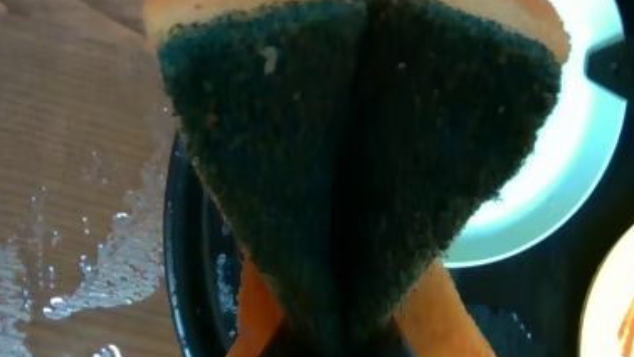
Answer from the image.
Question: For this image, determine the depth of pixel (591, 273). Give it in cm.
Answer: 30.4

Question: Let me know the depth of pixel (399, 266). Give it in cm.
Answer: 7.2

Question: Where along the depth axis is pixel (300, 282), counting from the camera in cm?
Answer: 7.3

Question: What is the depth value of pixel (59, 253) in cm?
Answer: 25.4

Question: Do you think pixel (619, 172) or pixel (64, 81) is closer to the camera?
Answer: pixel (64, 81)

Question: From the camera, how far is pixel (128, 287) in cm?
Answer: 26.1

